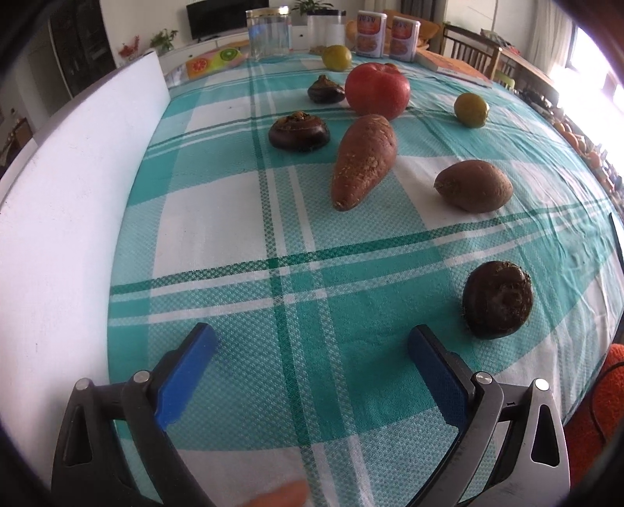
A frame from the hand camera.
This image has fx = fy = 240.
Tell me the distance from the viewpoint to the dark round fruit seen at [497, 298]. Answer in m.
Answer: Somewhere near 0.09 m.
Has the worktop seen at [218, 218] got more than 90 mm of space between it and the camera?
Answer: Yes.
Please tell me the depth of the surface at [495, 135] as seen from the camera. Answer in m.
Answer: Somewhere near 0.23 m.
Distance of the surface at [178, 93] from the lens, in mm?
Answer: Somewhere near 298 mm.
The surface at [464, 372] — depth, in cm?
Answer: Roughly 7 cm.
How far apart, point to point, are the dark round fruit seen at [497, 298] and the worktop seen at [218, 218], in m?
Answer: Roughly 0.17 m.
